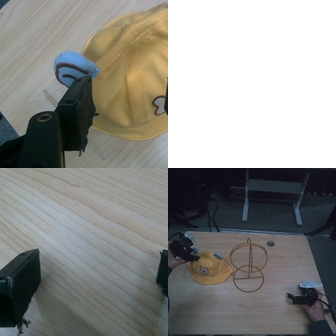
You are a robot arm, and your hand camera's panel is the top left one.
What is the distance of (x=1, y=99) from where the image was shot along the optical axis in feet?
1.06

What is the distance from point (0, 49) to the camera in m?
0.34

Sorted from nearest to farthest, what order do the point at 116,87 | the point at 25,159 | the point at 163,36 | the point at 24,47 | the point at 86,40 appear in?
the point at 25,159
the point at 163,36
the point at 116,87
the point at 86,40
the point at 24,47

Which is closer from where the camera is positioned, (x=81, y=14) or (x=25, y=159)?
(x=25, y=159)

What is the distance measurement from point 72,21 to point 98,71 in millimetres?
189

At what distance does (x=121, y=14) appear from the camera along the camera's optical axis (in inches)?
10.83

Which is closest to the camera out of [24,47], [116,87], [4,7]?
[116,87]

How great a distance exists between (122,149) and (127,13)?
0.735ft

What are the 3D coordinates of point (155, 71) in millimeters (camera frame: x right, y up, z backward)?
(68, 12, -147)

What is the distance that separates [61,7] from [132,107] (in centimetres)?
24.3

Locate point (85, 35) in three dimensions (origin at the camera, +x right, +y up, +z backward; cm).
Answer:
(0.4, 8.4, -29.0)

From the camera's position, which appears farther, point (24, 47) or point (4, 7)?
point (4, 7)

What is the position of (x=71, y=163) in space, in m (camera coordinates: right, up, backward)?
(-0.019, -0.123, -0.262)

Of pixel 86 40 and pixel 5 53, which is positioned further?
pixel 5 53

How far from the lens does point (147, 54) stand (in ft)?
0.48

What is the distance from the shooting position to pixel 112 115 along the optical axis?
17.3cm

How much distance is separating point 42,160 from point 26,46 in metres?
0.30

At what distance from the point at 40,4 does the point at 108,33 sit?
214mm

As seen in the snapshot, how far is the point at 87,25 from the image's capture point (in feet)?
0.96

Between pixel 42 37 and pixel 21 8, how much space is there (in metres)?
0.08

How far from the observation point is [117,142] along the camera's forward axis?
0.24 m

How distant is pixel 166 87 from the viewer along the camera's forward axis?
0.15 metres

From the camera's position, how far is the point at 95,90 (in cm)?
15.9
